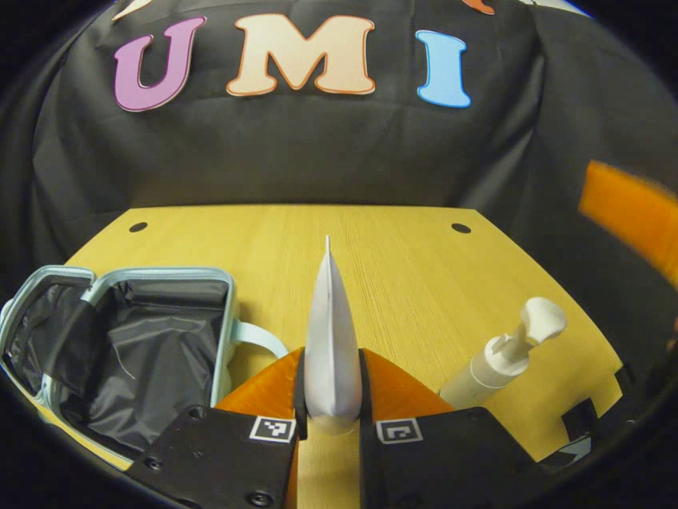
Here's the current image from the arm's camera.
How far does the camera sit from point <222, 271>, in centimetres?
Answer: 28.4 centimetres
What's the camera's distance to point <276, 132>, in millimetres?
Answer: 520 millimetres
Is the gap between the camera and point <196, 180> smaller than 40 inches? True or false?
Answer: true
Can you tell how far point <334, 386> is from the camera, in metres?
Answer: 0.086 metres
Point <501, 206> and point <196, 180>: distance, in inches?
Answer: 36.0 inches
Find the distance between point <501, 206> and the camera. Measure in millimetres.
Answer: 702 millimetres
